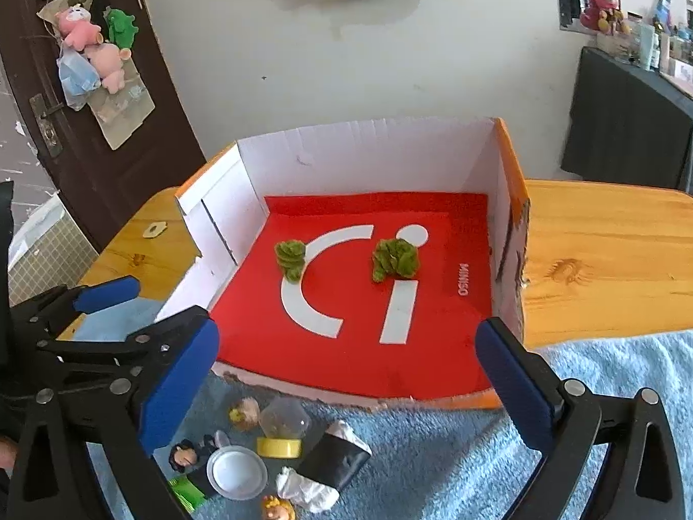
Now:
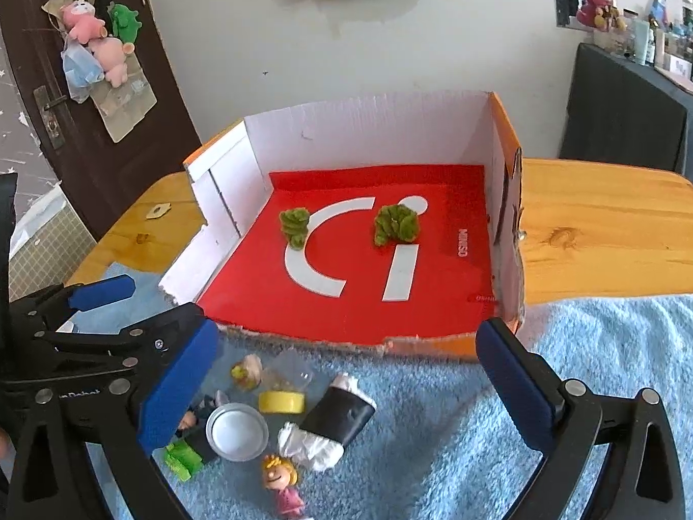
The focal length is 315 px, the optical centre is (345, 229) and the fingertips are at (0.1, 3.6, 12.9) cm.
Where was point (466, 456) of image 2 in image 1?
[456, 502]
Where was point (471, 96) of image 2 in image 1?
[476, 122]
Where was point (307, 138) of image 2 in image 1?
[304, 163]
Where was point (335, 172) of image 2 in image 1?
[333, 198]
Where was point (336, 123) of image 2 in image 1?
[333, 147]
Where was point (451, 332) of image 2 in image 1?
[449, 389]
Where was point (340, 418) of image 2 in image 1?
[336, 465]
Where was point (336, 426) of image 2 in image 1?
[332, 471]
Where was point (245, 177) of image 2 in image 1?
[241, 200]
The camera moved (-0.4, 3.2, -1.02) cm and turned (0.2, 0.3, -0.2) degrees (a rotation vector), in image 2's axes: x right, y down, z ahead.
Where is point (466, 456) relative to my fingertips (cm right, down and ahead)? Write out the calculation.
Match in image 1: (456, 502)
Lens distortion: too large to triangulate
Depth by eye ≈ 13.1 cm
Right of the camera ≈ 6.7 cm
Down from the camera ≈ 12.5 cm
From the fingertips = (right, down, depth) - fingertips = (6.7, 12.5, 13.1) - (0.1, 3.6, 12.9) = (6.6, 8.9, 0.2) cm
Is that point where the fingertips would close? no
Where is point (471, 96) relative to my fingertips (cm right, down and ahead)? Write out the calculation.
Match in image 1: (476, 122)
Lens distortion: too large to triangulate
Depth by eye ≈ 25.5 cm
Right of the camera ≈ 11.6 cm
Down from the camera ≈ -12.3 cm
From the fingertips = (right, down, depth) - fingertips = (11.6, -12.3, 25.5) - (0.1, 3.6, 12.9) = (11.5, -15.9, 12.6) cm
Is that point where the fingertips would close? no
